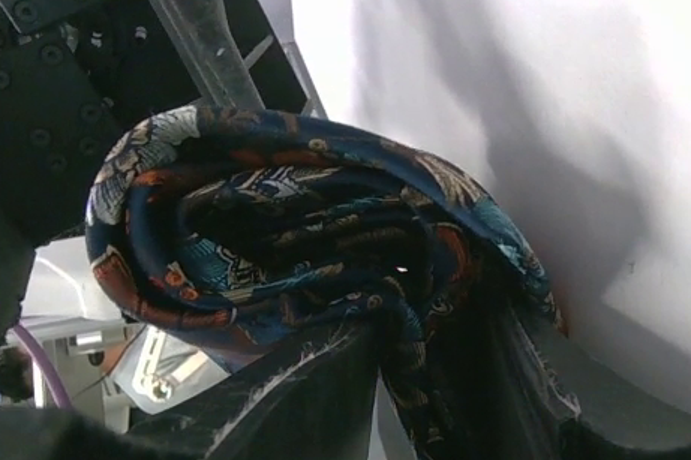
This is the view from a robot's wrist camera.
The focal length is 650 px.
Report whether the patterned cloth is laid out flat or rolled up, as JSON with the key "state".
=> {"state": "rolled up"}
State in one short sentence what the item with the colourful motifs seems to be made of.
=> It seems to be made of a smooth, shiny woven fabric, such as silk or satin.
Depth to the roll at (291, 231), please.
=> Depth: 12.5 cm.
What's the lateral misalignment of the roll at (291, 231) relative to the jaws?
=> Looks like 2.6 cm left.
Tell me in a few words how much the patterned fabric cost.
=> Can't tell from the photo.
